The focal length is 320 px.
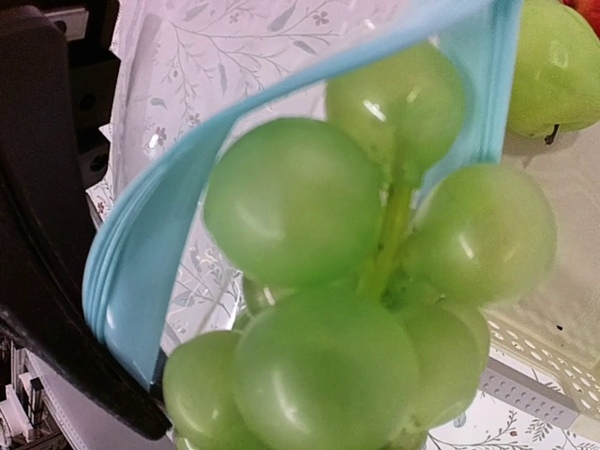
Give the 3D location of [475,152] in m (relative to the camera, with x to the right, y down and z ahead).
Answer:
(0.048, -0.020, 0.079)

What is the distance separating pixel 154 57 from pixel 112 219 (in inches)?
12.65

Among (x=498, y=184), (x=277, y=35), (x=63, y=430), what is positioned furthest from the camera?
(x=63, y=430)

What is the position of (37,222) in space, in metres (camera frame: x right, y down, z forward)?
(-0.037, 0.000, 0.034)

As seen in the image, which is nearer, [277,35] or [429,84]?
[429,84]

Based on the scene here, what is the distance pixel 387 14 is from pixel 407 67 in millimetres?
173

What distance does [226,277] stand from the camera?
0.841 feet

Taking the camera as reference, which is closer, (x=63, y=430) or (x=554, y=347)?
(x=554, y=347)

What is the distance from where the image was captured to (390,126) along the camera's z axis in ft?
0.24

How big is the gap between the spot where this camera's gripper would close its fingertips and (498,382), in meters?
0.09

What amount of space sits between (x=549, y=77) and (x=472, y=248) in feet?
0.36

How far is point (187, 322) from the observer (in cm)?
28.0

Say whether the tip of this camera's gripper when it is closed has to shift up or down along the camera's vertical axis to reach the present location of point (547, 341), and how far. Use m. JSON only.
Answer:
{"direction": "down", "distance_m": 0.028}

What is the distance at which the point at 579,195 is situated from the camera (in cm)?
15.3

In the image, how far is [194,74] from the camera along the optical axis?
0.27 meters

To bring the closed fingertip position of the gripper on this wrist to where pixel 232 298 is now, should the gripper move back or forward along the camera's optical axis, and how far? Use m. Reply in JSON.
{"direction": "forward", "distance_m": 0.162}

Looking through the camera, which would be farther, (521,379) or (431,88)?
(521,379)

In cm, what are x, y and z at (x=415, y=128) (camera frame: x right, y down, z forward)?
(2.8, -2.3, 7.3)

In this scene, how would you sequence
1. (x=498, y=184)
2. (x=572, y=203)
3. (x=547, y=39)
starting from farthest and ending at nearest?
1. (x=572, y=203)
2. (x=547, y=39)
3. (x=498, y=184)

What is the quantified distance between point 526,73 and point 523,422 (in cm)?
23.3

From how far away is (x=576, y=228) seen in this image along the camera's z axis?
0.15 m

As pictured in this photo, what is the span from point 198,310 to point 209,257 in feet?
0.18

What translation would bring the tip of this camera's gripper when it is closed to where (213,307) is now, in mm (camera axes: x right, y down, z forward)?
(-78, 20, 171)

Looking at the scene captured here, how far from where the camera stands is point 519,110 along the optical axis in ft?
0.41

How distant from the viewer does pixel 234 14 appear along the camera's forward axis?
248mm

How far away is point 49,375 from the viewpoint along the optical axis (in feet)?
1.48

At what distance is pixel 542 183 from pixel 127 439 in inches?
22.48
